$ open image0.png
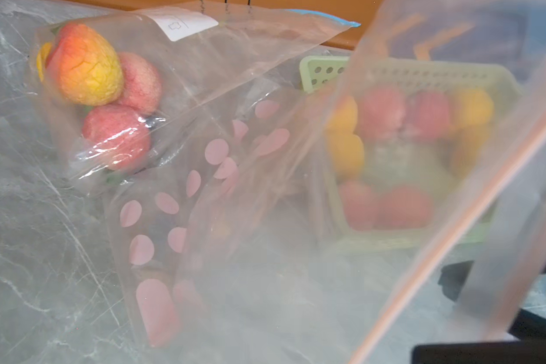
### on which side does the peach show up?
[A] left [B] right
A

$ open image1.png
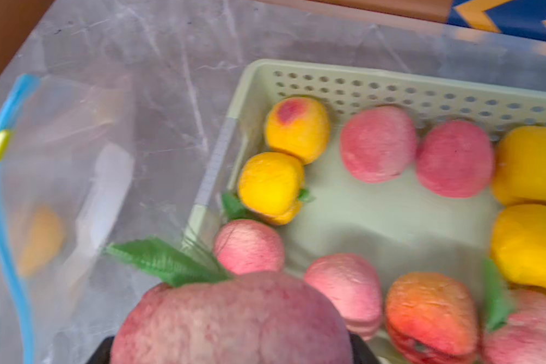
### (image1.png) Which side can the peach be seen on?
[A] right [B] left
A

